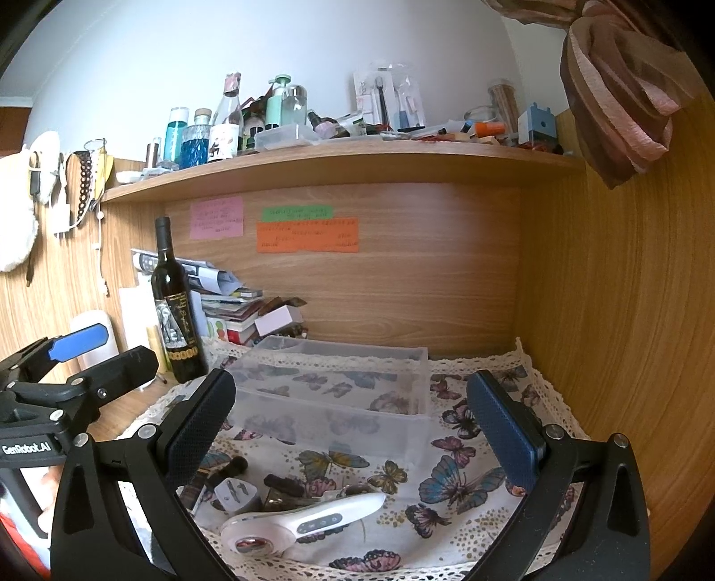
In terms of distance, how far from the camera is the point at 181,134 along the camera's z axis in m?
0.387

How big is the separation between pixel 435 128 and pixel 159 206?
59.6 cm

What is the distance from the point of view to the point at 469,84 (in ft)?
1.313

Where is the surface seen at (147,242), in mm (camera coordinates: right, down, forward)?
(-452, -120, 482)

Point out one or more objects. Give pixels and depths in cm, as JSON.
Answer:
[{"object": "white plug adapter", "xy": [235, 492], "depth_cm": 18.8}]

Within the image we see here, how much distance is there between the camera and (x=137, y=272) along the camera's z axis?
0.456 meters

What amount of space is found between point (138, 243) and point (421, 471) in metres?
0.645

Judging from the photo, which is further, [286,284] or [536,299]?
[286,284]

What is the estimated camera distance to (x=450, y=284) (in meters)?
0.496

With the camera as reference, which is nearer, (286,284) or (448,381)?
(448,381)

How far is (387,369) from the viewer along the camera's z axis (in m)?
0.464

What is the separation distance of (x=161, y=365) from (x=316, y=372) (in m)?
0.310

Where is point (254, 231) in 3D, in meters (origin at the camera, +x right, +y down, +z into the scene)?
(-0.193, -0.130, 0.522)

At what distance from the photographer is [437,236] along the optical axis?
1.569 feet

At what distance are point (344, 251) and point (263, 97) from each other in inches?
13.12

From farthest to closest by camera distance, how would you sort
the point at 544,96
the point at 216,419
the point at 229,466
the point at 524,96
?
the point at 524,96 → the point at 544,96 → the point at 229,466 → the point at 216,419

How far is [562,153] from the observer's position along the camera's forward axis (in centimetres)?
22.7

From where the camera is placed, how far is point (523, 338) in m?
0.427
